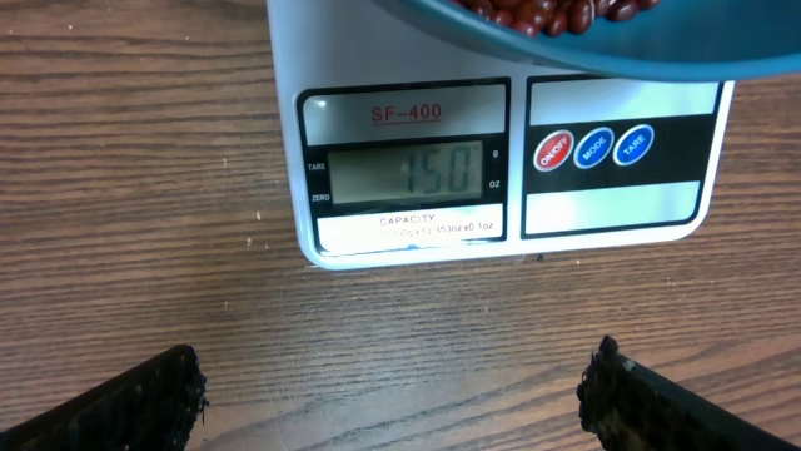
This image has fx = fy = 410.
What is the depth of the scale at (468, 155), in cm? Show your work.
Physical size ≈ 15.2 cm
Edges: (283, 134), (722, 134)
Size in the image = 722 − 283 = 439 px
Depth = focal length × physical size ÷ size in the image = 410 × 15.2 ÷ 439 = 14.2 cm
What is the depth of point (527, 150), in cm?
13.8
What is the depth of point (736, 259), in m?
0.174
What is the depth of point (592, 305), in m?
0.173
